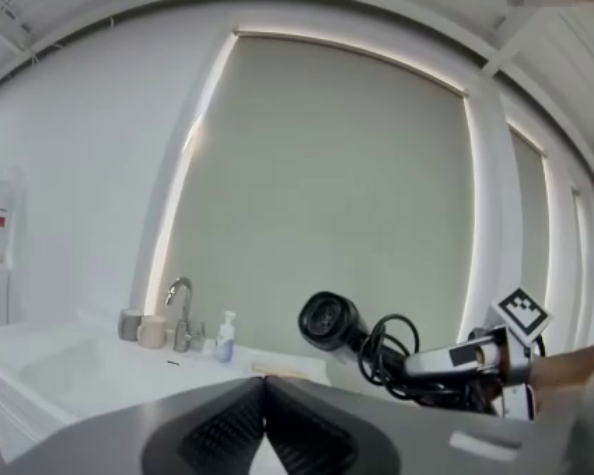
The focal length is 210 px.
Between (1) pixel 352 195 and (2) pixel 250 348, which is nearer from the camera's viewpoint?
(2) pixel 250 348

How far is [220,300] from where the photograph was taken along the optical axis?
0.761 m

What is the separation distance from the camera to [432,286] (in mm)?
906

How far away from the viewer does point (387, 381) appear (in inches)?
7.75

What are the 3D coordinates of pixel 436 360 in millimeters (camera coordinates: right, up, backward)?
(151, -119, -183)

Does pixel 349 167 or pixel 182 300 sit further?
pixel 349 167

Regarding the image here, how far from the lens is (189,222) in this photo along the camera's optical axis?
83.1 cm

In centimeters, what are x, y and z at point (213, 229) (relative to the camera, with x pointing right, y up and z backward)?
(-33.8, 4.2, -82.7)

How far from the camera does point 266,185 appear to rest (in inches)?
35.60

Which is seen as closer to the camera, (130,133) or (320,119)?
(130,133)

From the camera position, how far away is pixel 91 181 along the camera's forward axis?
673 millimetres

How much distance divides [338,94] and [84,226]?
138.3cm

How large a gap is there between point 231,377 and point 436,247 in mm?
1021

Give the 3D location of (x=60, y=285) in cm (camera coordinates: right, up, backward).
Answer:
(-101.9, -16.1, -56.1)

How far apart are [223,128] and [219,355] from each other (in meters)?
0.997

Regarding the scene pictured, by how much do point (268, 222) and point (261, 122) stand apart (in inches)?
20.25

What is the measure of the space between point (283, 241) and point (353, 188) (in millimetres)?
398

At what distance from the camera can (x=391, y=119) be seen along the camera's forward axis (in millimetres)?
1090

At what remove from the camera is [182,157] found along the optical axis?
0.876m

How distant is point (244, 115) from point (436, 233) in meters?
1.071

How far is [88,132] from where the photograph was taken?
0.725 metres
